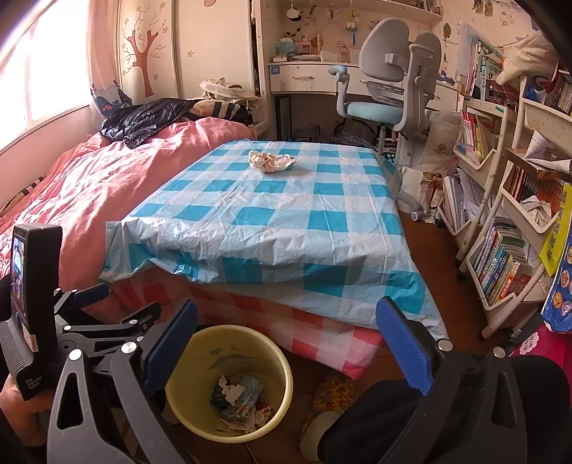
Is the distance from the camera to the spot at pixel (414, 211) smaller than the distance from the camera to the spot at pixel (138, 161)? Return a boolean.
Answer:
false
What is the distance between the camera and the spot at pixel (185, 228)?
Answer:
approximately 12.0 inches
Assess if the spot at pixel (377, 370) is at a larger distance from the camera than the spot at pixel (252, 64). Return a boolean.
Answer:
false
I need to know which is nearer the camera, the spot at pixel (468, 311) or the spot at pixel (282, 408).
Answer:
the spot at pixel (282, 408)
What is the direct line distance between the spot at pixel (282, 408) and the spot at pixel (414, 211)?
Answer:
approximately 43.4 inches
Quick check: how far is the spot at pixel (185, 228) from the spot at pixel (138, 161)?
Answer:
approximately 14.7 inches
